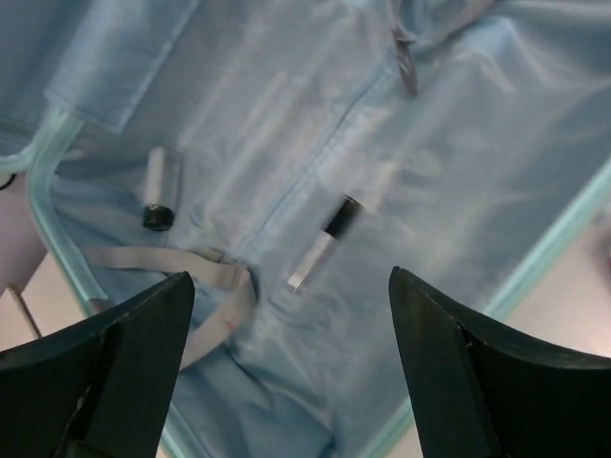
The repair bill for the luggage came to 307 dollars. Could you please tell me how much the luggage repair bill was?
307 dollars.
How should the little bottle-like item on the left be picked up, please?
Gently, by its sides.
Report the depth value at the black cap near x=158, y=218. (Unit: inches)
roughly 16.6 inches
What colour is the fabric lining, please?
Greyish blue.
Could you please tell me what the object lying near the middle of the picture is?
It is a small, slim item with a pale body and a black end.
